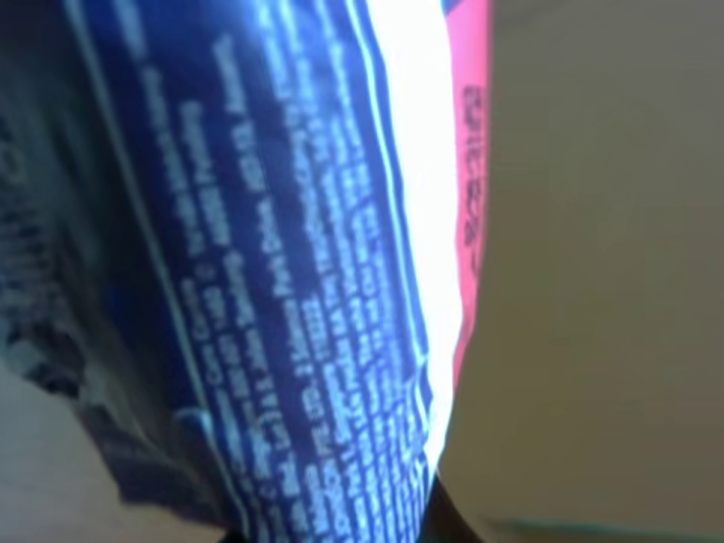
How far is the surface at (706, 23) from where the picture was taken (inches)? 10.3 in
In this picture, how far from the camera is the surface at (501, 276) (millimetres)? 431 mm
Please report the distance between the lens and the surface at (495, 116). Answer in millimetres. 336 mm
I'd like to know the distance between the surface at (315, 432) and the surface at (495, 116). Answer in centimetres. 31.8 cm
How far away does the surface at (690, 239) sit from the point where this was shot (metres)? 0.351 m
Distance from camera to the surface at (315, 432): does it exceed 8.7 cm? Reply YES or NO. NO
